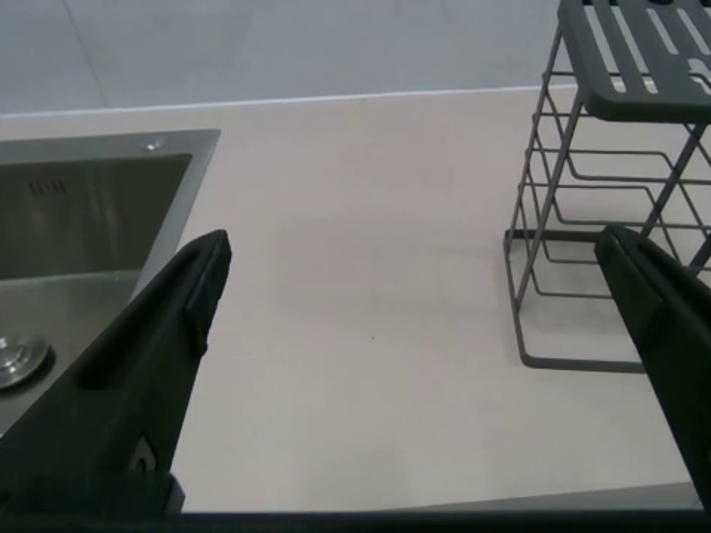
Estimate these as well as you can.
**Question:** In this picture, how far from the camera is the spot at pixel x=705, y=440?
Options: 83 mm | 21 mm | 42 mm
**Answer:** 83 mm

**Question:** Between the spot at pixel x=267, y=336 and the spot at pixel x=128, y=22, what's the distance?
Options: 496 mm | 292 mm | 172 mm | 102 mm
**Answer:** 496 mm

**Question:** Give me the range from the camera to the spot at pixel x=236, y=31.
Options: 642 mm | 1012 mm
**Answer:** 642 mm

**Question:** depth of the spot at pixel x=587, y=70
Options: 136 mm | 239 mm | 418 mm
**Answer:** 239 mm

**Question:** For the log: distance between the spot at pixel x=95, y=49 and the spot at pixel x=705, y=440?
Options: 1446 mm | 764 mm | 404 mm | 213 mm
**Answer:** 764 mm

